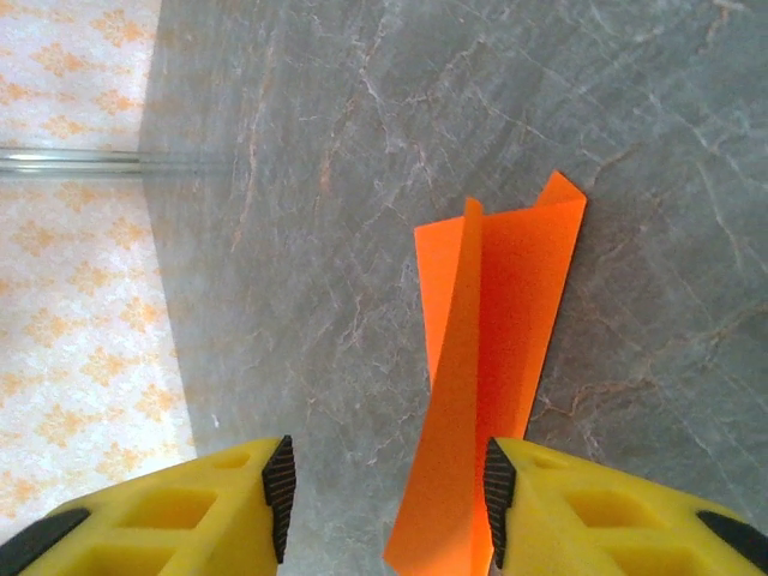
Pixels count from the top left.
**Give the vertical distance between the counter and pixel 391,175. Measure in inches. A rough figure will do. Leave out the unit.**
0

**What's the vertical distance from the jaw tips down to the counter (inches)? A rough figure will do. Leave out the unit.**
3

